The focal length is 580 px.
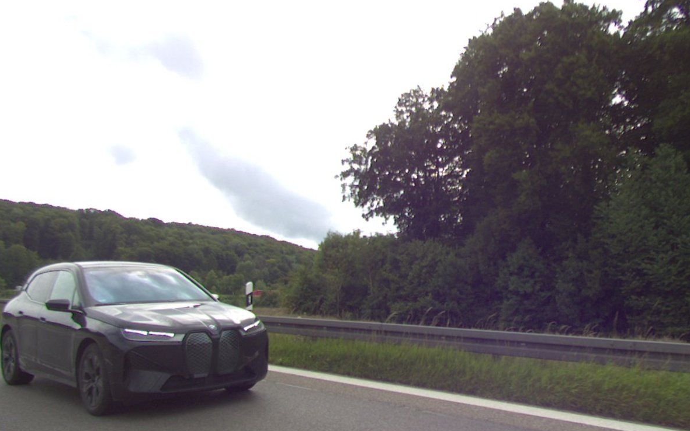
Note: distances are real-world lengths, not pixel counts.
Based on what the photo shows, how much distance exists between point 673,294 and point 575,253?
7975 mm

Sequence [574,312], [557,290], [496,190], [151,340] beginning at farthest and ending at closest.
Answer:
[496,190]
[557,290]
[574,312]
[151,340]

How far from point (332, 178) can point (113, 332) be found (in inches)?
2493

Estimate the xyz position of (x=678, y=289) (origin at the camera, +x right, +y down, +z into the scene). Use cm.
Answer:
(2417, 514, 3938)

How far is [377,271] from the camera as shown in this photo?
5657cm

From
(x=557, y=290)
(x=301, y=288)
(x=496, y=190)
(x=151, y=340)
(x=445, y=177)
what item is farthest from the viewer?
(x=445, y=177)

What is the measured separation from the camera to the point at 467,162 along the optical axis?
205 feet

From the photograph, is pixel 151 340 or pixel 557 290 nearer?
pixel 151 340

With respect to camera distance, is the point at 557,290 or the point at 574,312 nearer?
the point at 574,312

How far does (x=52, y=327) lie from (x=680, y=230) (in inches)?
1546

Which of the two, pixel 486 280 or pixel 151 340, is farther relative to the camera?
pixel 486 280

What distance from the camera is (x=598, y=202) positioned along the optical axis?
4359 cm

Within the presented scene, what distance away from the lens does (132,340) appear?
347 inches

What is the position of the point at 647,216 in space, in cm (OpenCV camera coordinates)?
(2152, -6, 3929)

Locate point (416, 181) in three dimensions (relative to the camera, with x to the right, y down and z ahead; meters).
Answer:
(8.36, -3.87, 67.45)

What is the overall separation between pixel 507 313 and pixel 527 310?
254 centimetres

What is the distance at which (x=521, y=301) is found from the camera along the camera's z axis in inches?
1809

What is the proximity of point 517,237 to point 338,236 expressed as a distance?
77.1 ft

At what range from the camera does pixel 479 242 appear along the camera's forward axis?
1987 inches

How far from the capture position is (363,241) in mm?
56102

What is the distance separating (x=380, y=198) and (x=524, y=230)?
22.3 meters

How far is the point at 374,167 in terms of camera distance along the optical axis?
6781 centimetres

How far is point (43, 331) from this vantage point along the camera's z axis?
26.6 feet
